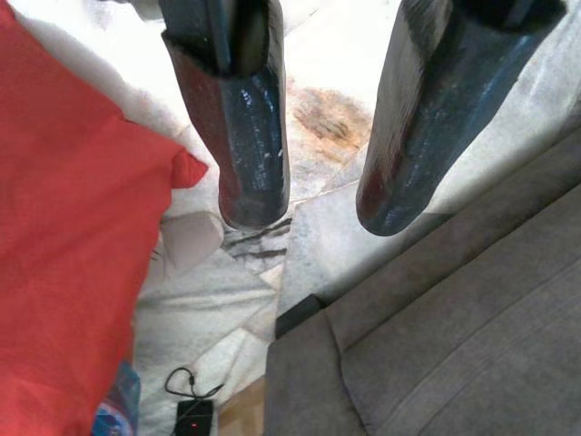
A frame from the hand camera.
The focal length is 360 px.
Estimate, in the real 3D scene, the distance from the spot at (316, 328) to the spot at (80, 260). Roughly is fine.
Around 52 cm.

Does the spot at (294, 406) or the spot at (456, 341) sit farther from the camera?
The spot at (294, 406), I'd say.

Find the distance between the spot at (18, 193) and the camera. Roughly is fine.
Approximately 35 cm.

I'd like to know which is nearer the camera: the spot at (80, 260) or the spot at (398, 143).
That's the spot at (398, 143).

Give me the direct distance from the spot at (456, 341) to the spot at (398, 143). Roughly is fine.
I'd say 56 cm.

Could you estimate how far the spot at (316, 328) is from the camera? Roughly is fine.
Roughly 78 cm from the viewpoint.

Depth estimate for the spot at (130, 82), please. Roughly is fine.
Approximately 58 cm.

